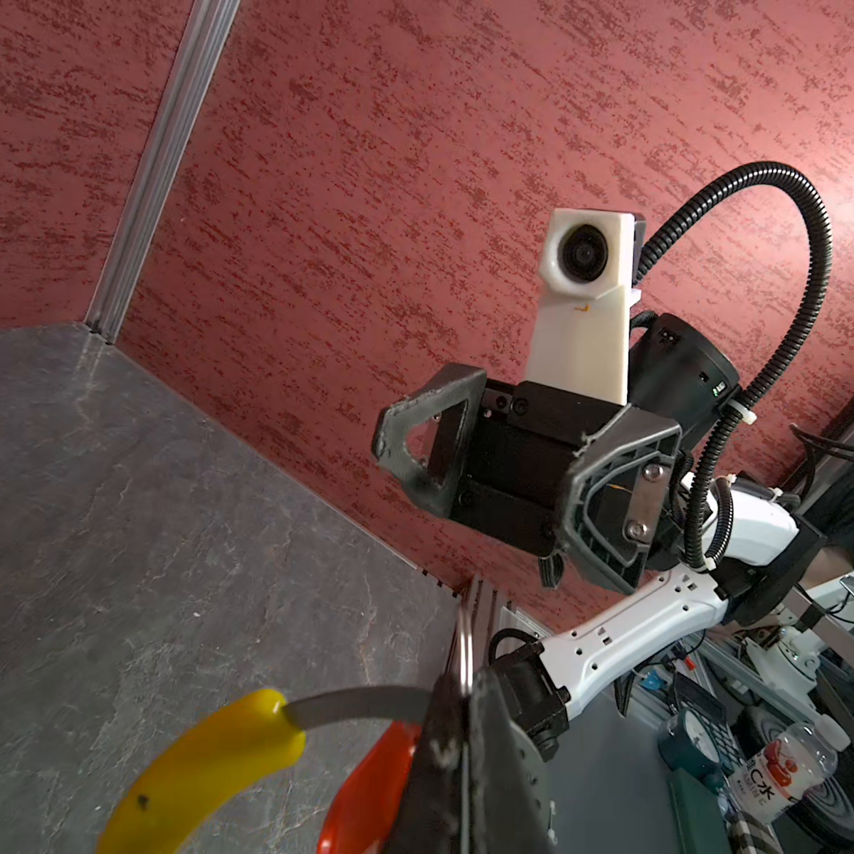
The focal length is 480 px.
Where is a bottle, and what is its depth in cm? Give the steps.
Pixel: (794, 763)
Opposite edges: (737, 807), (840, 727)
Size in the image = sqrt((840 - 737)^2 + (807 - 727)^2) = 130 px
Real size ≈ 18.0 cm
Depth = focal length * real size / size in the image = 480 * 18.0 / 130 = 66.5 cm
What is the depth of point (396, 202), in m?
0.686
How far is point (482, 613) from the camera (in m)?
0.732
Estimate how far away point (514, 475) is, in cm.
22.1
